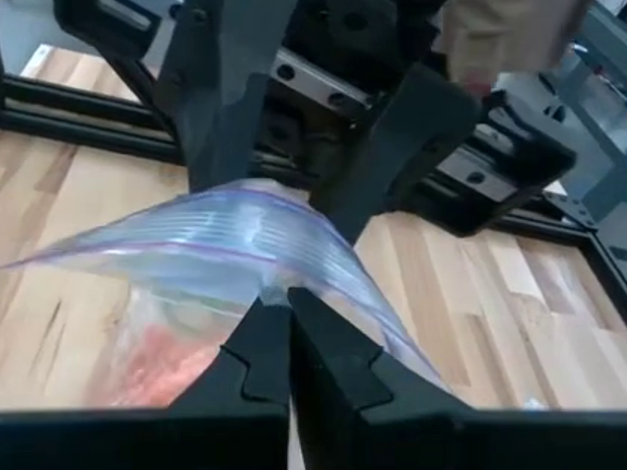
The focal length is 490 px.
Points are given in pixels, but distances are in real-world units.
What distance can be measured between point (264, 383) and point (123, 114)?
512 mm

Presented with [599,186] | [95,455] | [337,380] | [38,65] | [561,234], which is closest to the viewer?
[95,455]

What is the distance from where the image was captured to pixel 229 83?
0.124m

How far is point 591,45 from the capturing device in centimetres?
171.3

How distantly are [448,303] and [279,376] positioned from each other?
46.7 centimetres

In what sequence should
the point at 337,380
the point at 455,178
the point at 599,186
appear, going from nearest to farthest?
1. the point at 337,380
2. the point at 455,178
3. the point at 599,186

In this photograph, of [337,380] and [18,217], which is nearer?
[337,380]

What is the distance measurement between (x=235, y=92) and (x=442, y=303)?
16.68 inches

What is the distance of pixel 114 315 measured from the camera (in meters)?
0.368

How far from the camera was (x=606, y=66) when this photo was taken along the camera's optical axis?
5.437 ft

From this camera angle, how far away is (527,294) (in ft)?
1.850

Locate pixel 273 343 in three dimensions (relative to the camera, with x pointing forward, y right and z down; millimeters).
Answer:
(77, -7, 17)

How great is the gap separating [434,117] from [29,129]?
0.457 metres

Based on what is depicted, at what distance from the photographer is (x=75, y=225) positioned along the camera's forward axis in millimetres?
411

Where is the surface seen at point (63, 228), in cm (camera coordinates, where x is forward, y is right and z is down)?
(40.5, -22.2, -0.6)

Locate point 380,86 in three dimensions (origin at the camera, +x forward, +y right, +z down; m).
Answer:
(0.168, 0.022, -0.050)

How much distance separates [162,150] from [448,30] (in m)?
0.397

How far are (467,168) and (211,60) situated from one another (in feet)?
0.335

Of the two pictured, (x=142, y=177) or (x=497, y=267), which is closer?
(x=142, y=177)

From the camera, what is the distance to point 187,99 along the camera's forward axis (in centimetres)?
15.2

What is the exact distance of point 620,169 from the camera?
159.3 cm

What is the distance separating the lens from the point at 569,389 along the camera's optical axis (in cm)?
48.8
